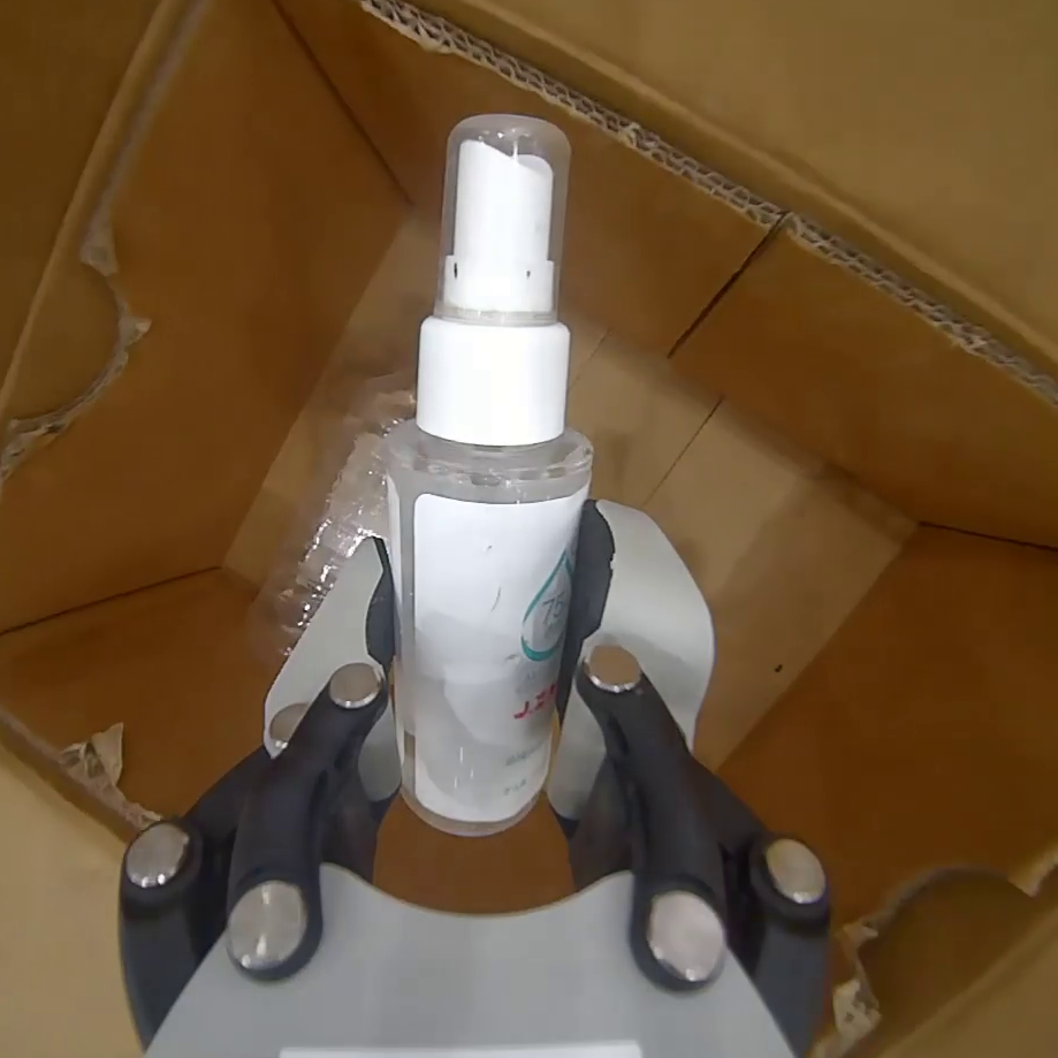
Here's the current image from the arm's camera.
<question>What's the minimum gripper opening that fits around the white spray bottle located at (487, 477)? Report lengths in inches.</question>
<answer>1.5 inches</answer>
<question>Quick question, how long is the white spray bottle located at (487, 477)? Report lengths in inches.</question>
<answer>5.6 inches</answer>
